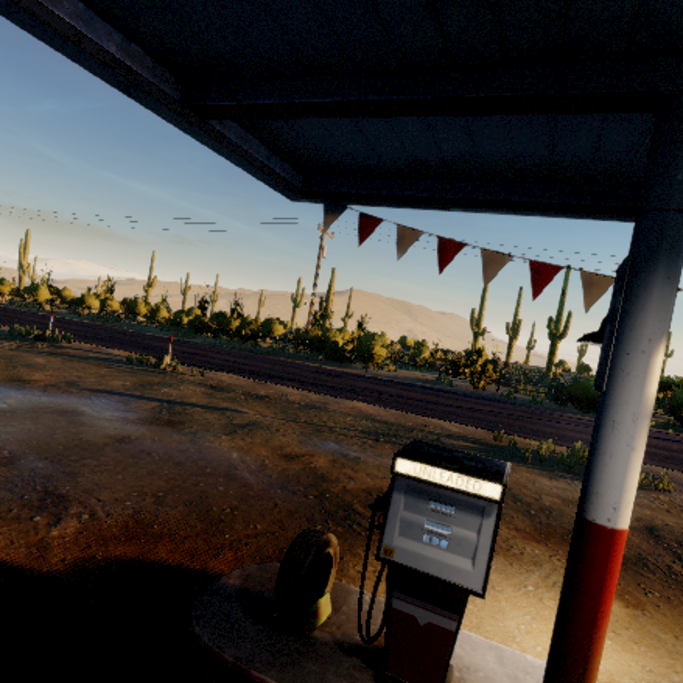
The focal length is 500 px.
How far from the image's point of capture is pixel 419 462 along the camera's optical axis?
3137 mm

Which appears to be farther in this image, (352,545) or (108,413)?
(108,413)

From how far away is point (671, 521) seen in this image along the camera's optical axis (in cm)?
829

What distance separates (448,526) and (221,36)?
3.57 metres

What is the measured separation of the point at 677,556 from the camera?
6.93 metres

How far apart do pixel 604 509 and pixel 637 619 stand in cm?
307

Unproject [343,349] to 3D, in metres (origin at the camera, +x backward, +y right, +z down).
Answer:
(-28.62, -0.02, 0.48)

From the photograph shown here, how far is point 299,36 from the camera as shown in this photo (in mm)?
3270

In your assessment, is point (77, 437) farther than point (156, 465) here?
Yes

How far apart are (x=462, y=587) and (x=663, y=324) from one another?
1926 millimetres

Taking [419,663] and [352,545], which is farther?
[352,545]

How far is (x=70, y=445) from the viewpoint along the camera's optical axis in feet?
23.9

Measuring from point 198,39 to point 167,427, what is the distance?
724cm

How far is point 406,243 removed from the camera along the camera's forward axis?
5830 millimetres

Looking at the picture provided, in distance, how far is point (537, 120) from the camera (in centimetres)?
401

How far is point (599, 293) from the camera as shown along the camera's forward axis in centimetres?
519

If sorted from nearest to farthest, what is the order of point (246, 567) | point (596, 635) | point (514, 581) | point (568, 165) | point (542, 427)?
point (596, 635) → point (246, 567) → point (568, 165) → point (514, 581) → point (542, 427)

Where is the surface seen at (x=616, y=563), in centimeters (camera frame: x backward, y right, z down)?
(-303, 161, 132)

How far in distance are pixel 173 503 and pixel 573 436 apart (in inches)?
481

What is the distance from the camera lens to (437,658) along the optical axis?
3180 mm

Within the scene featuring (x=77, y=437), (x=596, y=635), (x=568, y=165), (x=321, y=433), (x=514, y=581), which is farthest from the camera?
(x=321, y=433)

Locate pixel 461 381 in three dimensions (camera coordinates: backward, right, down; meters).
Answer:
(-28.15, 6.54, 2.28)

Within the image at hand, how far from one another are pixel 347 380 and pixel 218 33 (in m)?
17.2
